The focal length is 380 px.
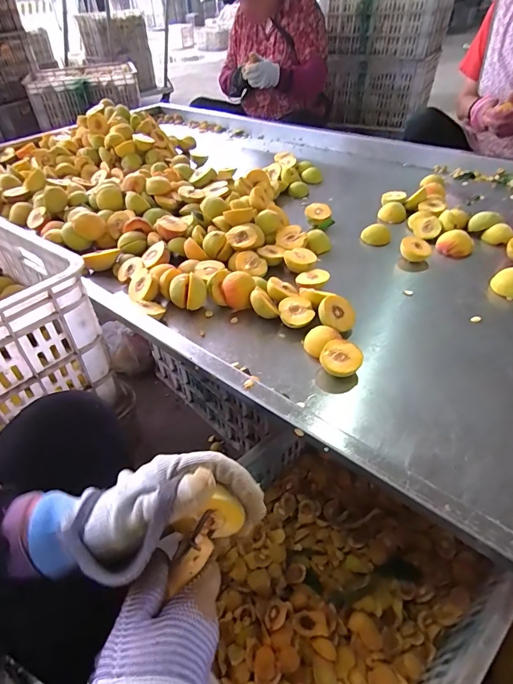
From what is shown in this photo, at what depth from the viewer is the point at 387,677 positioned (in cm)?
48.6

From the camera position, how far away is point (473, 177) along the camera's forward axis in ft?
3.56

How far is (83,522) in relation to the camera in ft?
0.89

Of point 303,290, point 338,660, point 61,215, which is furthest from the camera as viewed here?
point 61,215

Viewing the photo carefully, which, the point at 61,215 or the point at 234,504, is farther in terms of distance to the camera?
the point at 61,215

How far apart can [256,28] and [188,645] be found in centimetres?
198.0

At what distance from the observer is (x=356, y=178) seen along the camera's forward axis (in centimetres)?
130.0

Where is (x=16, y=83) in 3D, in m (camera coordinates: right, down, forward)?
(-1.197, -1.285, 1.863)

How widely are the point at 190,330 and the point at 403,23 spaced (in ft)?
5.66

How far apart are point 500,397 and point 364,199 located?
3.087ft

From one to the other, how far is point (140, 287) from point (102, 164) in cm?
67.6

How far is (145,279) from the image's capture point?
0.67 meters

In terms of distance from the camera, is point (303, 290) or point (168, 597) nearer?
point (168, 597)

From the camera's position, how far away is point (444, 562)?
61.4cm

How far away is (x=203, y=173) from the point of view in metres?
1.00

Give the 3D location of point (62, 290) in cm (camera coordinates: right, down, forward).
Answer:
(-25.1, -6.6, 48.3)

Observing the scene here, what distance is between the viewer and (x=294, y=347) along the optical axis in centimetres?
59.7

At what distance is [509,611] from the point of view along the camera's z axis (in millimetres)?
438

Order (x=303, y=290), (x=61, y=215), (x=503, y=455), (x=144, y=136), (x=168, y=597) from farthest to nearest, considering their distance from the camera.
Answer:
(x=144, y=136)
(x=61, y=215)
(x=303, y=290)
(x=503, y=455)
(x=168, y=597)

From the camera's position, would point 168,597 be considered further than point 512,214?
No

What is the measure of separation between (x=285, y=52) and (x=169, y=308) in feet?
4.66

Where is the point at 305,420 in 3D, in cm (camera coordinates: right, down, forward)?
(5.4, 8.9, 43.1)

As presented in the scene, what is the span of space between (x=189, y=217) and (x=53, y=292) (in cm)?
44.4
